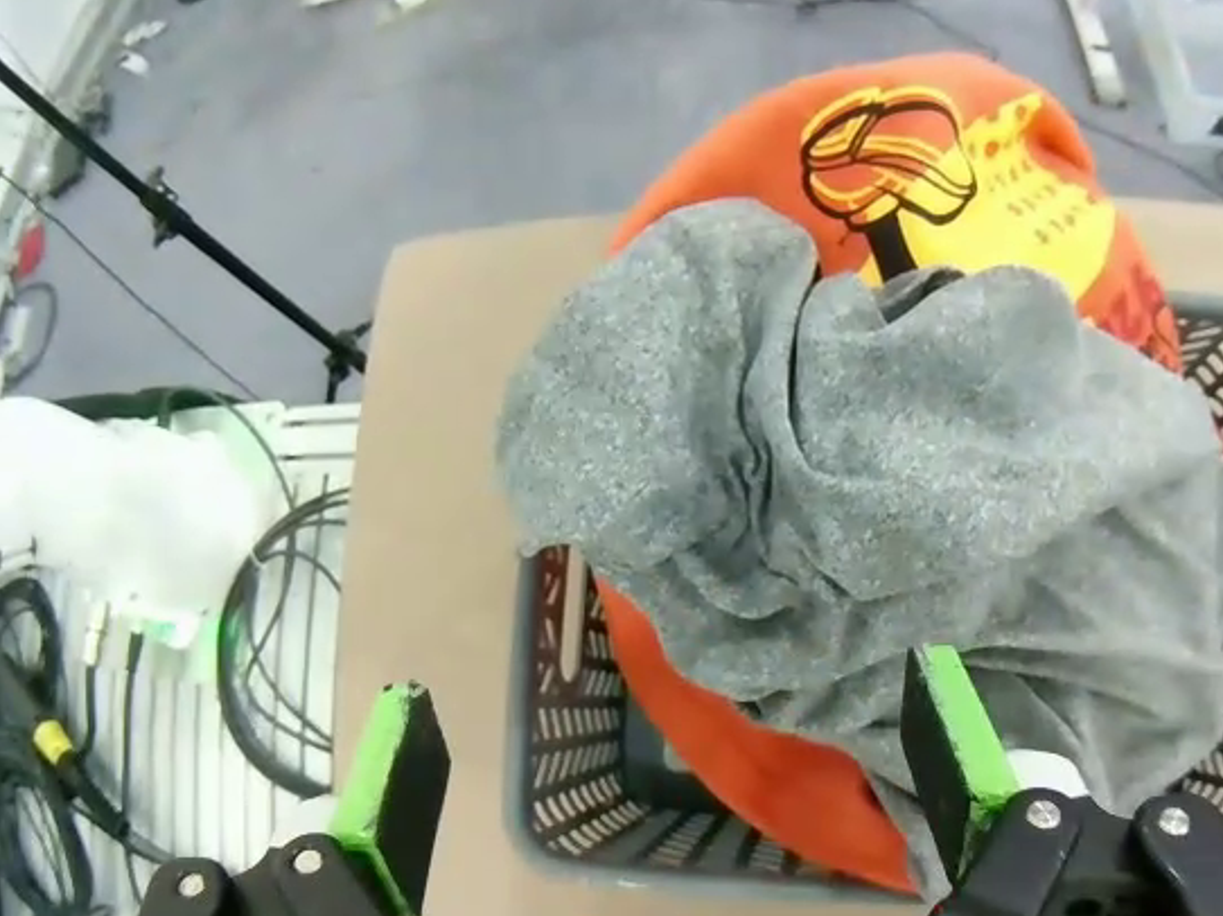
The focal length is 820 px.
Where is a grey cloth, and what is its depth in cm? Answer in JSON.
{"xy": [831, 477], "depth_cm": 18.4}
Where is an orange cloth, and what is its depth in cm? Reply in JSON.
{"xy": [935, 156], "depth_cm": 23.7}
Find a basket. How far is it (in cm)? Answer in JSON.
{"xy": [605, 797], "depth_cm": 35.7}
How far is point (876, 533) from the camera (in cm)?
17.8
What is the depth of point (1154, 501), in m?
0.216
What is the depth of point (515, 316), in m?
0.463
